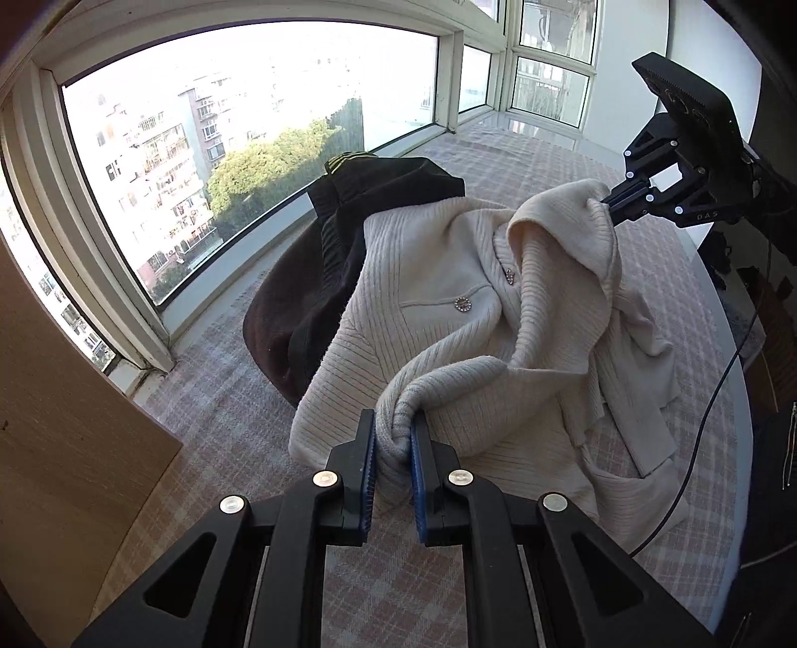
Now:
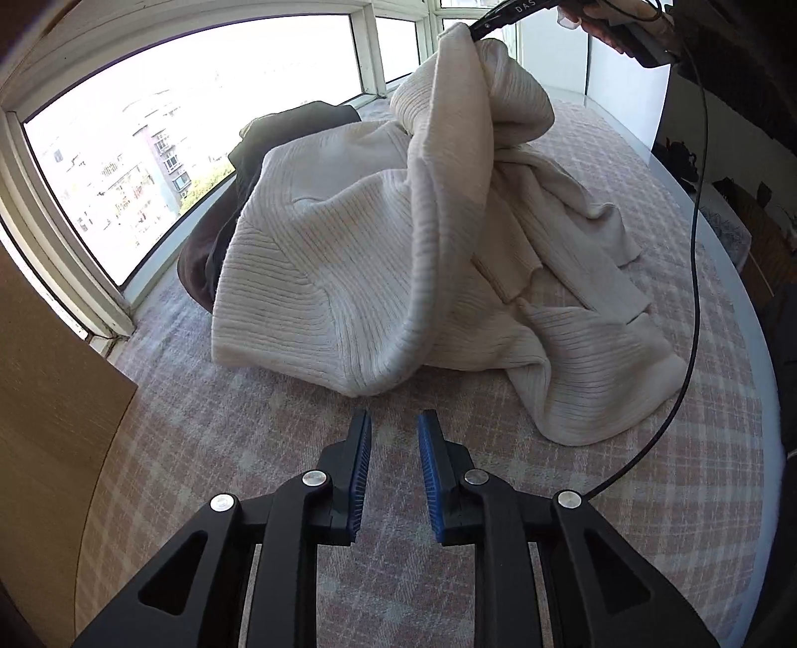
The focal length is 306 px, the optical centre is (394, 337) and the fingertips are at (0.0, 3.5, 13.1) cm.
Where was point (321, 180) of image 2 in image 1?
[427, 280]
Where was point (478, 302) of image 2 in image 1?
[558, 453]
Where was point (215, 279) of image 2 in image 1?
[308, 377]
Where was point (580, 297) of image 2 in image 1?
[626, 442]
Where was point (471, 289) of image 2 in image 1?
[553, 436]
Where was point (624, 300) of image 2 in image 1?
[658, 446]
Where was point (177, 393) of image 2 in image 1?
[238, 471]
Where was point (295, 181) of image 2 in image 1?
[402, 276]
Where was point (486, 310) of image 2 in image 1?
[562, 463]
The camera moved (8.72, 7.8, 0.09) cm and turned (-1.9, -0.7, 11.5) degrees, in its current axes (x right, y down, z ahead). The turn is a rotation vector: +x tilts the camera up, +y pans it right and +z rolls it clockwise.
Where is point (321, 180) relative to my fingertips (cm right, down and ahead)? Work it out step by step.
Match in image 1: (427, 280)
Lens distortion: too large to triangulate
Depth ≈ 20.3 cm
Right of the camera ≈ -5.5 cm
Down from the camera ≈ -11.8 cm
From the fingertips = (right, down, depth) − fingertips = (-5.5, -11.8, 20.3) − (0.0, 3.5, 13.1) = (-5.5, -15.3, 7.2) cm
Would the fingertips close on that exact spot? no
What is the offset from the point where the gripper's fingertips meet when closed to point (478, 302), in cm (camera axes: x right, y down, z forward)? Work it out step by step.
Match in image 1: (558, 453)
Lens distortion: too large to triangulate
Depth ≈ 18.1 cm
Right of the camera ≈ 5.1 cm
Down from the camera ≈ -2.2 cm
From the fingertips = (right, down, depth) − fingertips = (5.1, -2.2, 18.1) − (0.0, 3.5, 13.1) = (5.1, -5.7, 5.0) cm
Would the fingertips close on that exact spot? no
